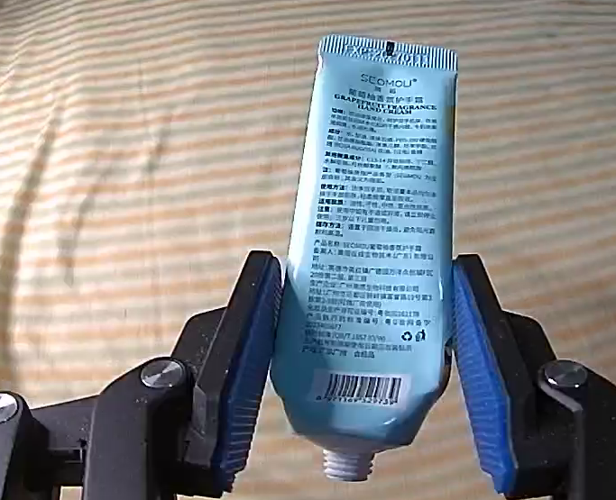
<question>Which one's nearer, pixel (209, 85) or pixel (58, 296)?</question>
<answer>Pixel (58, 296)</answer>
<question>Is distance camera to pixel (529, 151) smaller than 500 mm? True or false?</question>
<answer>True</answer>
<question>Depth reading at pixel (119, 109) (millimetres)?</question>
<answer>278 mm</answer>
